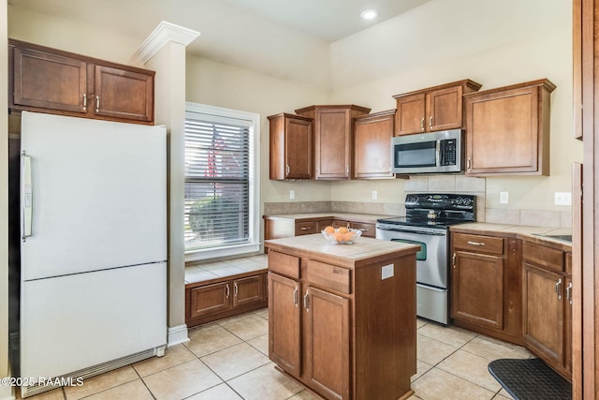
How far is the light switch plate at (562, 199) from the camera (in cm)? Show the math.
Edges: (554, 198), (571, 198)
True size: about 16.0 cm
Size in pixels = 571 - 554 = 17 px
Focal length: about 330 px
Distance from the camera = focal length * true size / size in pixels = 330 * 16.0 / 17 = 310.6 cm
